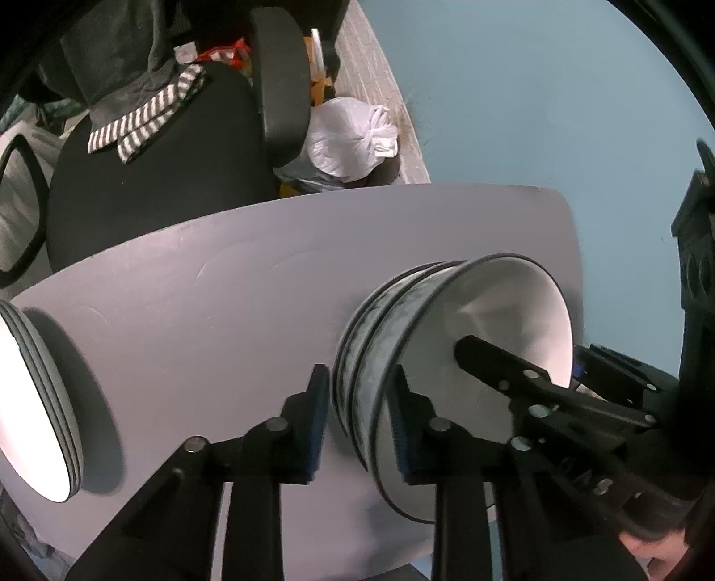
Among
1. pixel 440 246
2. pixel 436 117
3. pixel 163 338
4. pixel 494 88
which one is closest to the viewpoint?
pixel 163 338

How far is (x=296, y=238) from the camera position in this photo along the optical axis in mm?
154

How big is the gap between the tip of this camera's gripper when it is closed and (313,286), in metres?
0.057

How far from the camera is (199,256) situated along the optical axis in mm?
140

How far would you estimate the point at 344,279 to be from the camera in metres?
0.162

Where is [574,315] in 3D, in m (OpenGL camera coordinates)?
(0.234, -0.014, -0.225)

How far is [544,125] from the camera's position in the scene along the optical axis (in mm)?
204

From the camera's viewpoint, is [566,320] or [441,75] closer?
[566,320]

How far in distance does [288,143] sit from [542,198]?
242 millimetres

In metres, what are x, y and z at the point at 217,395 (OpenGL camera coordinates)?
(-0.084, -0.057, -0.146)

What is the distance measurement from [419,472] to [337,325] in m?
0.109

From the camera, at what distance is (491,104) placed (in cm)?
25.9

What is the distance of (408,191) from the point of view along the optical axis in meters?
0.169

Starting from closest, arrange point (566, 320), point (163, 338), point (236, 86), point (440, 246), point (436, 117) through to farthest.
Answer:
point (566, 320) → point (163, 338) → point (440, 246) → point (236, 86) → point (436, 117)

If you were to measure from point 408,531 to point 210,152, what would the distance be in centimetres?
52.4

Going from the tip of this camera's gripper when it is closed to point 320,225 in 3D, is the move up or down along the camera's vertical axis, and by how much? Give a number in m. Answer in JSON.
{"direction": "up", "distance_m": 0.080}

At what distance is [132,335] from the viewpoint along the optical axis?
13.0 cm

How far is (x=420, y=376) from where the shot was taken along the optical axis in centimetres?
13.7

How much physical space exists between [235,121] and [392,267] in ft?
1.160

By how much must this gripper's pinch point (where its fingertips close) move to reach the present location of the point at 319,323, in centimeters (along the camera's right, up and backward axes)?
(-2.1, 2.2, -2.9)

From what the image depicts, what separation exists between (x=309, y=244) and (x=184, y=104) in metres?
0.398

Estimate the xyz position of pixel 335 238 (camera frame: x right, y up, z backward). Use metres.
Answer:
(-0.012, 0.038, -0.159)

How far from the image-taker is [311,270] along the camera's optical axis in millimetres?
157

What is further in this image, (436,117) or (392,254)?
(436,117)

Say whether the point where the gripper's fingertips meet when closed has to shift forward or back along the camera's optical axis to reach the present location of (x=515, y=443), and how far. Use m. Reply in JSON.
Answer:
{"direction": "back", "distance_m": 0.067}

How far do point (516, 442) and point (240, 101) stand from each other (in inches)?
19.22
